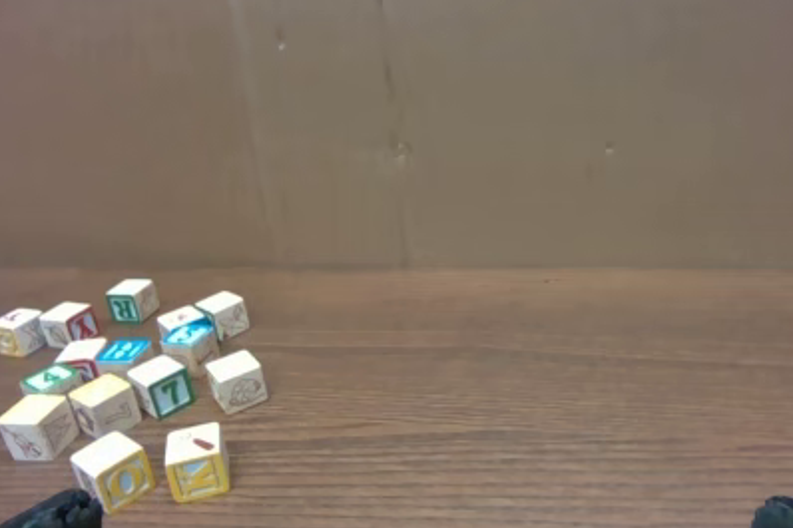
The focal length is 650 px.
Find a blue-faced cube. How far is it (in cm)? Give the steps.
Position in the image: (160, 375)
Edges: (150, 360), (176, 412)
Span in pixels = √((176 − 150)² + (412 − 360)²) = 58 px
Physical span ≈ 4.1 cm
Depth = focal length × physical span ÷ span in pixels = 650 × 4.1 ÷ 58 = 45.9 cm
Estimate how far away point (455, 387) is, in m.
0.456
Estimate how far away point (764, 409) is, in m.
0.404
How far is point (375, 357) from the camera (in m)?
0.500
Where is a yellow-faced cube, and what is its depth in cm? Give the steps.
Position in the image: (196, 461)
Edges: (189, 429), (203, 497)
Span in pixels = √((203 − 189)² + (497 − 429)²) = 69 px
Physical span ≈ 4.0 cm
Depth = focal length × physical span ÷ span in pixels = 650 × 4.0 ÷ 69 = 37.7 cm
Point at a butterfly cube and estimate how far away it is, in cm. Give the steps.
Position in the image: (36, 423)
Edges: (26, 397), (50, 458)
Span in pixels = √((50 − 26)² + (458 − 397)²) = 66 px
Physical span ≈ 4.4 cm
Depth = focal length × physical span ÷ span in pixels = 650 × 4.4 ÷ 66 = 43.3 cm
